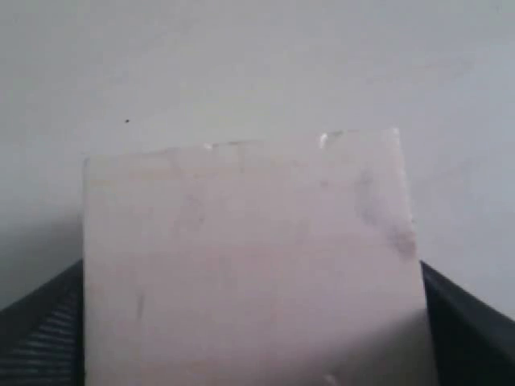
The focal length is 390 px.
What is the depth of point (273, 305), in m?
0.079
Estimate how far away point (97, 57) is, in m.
0.185
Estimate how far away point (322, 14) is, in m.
0.191
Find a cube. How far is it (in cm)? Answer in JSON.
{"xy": [250, 257], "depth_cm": 8.1}
